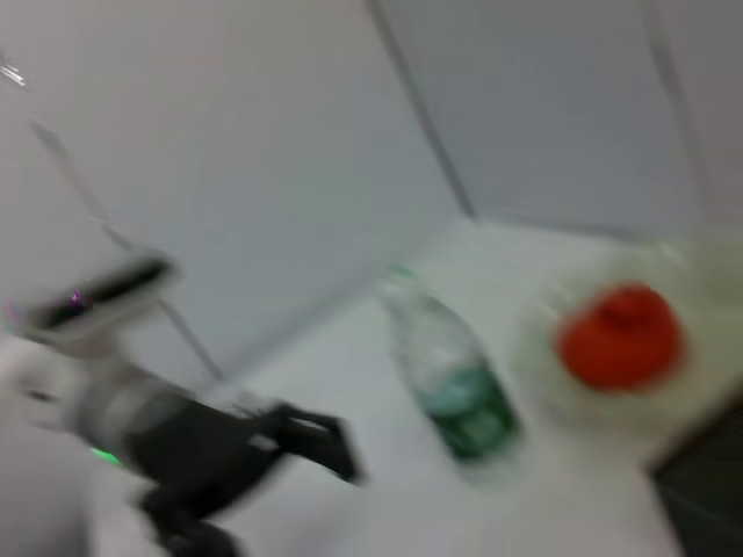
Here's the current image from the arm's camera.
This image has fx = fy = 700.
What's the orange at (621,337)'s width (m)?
About 0.088 metres
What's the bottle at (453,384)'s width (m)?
About 0.057 metres
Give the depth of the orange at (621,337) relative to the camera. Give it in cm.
About 51.0 centimetres
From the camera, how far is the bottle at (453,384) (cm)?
About 47.3 centimetres
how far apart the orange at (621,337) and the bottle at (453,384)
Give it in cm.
About 13.4 centimetres
